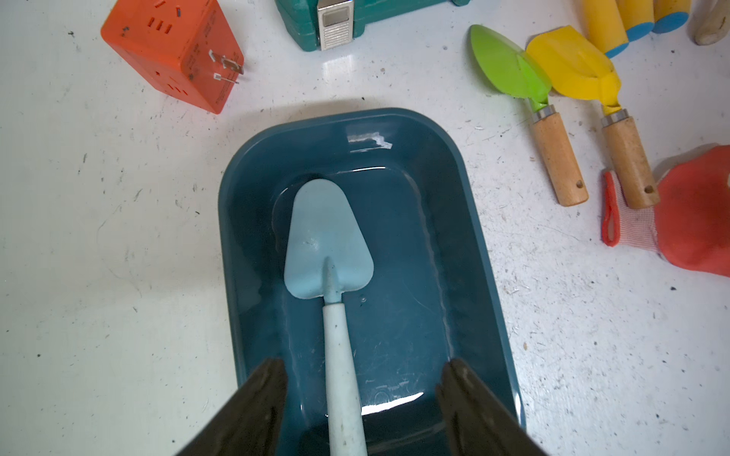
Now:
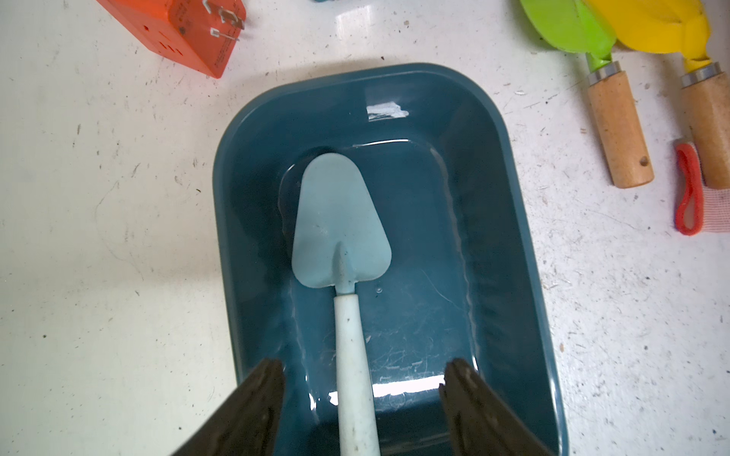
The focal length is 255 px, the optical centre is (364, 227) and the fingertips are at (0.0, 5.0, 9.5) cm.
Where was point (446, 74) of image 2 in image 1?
[413, 117]
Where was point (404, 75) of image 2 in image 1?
[379, 117]
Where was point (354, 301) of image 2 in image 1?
[341, 309]
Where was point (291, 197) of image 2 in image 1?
[284, 217]
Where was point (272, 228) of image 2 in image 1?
[266, 245]
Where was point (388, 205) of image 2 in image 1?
[370, 223]
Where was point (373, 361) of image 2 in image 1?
[359, 366]
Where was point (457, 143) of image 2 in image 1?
[427, 171]
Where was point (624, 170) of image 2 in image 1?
[565, 191]
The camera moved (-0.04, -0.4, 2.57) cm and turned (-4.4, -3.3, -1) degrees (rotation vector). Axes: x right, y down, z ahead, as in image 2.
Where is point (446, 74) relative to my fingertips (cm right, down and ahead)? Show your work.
In image 1: (413, 117)
Lens distortion: small
With the camera's turn undone = (413, 117) rotated by (4.4, 3.3, 1) degrees = (433, 92)
Parallax in y = 92 − 74 = 18 px
Pixels from centre = 92 − 227 = -135 px
Depth = (focal length × move down − pixels from centre × move ahead) / parallax = (255 × (-0.4) − (-135) × 2.57) / 18 = (-102 − (-346.95)) / 18 = 244.95 / 18 = 13.6 cm
Right of the camera ≈ 4.4 cm
Down from the camera ≈ -7.6 cm
From the fingertips = (right, down, depth) − fingertips = (4.4, -7.6, 13.6) − (0.0, 5.0, 9.5) = (4.4, -12.6, 4.1) cm
Between the fingers? no
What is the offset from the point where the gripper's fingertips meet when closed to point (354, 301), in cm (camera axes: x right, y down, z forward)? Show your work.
In image 1: (341, 309)
Lens distortion: small
With the camera's turn undone = (341, 309) rotated by (4.4, 3.3, 1) degrees = (355, 287)
Parallax in y = 287 − 301 = -14 px
Pixels from centre = 287 − 227 = 60 px
Depth = (focal length × move down − pixels from centre × move ahead) / parallax = (255 × (-0.4) − 60 × 2.57) / (-14) = (-102 − 154.2) / (-14) = -256.2 / (-14) = 18.3 cm
Right of the camera ≈ -0.7 cm
Down from the camera ≈ 5.0 cm
From the fingertips = (right, down, depth) − fingertips = (-0.7, 5.0, 18.3) − (0.0, 5.0, 9.5) = (-0.7, 0.0, 8.8) cm
Between the fingers? no
